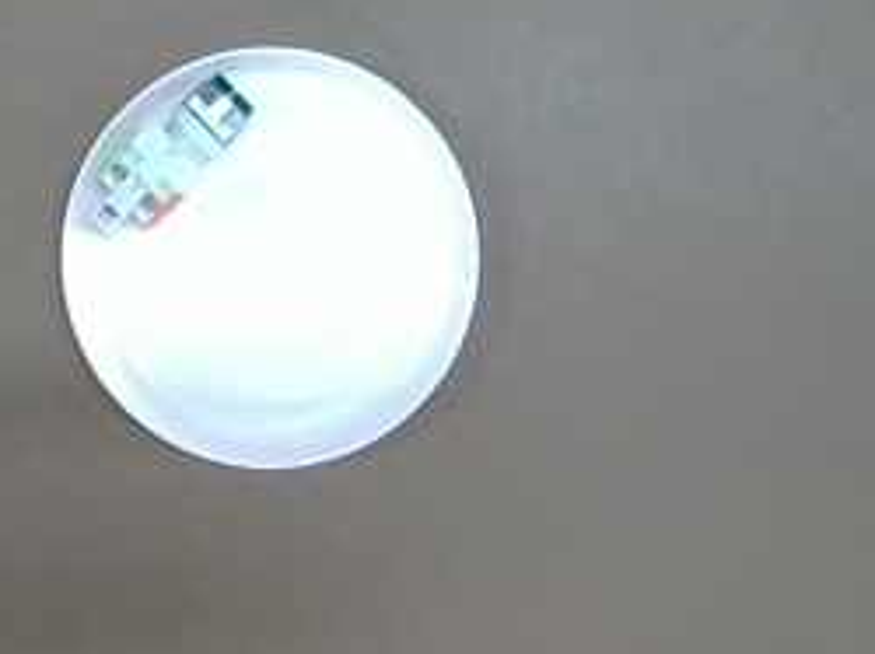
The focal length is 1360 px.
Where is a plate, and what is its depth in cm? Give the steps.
Position in the image: (285, 313)
Edge pixels: (271, 47), (271, 466)
Span in pixels = 466 - 47 = 419 px
True span ≈ 18.6 cm
Depth = focal length * true span / span in pixels = 1360 * 18.6 / 419 = 60.4 cm
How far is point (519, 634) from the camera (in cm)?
64.5
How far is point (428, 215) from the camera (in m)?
0.604
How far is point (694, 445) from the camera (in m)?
0.626
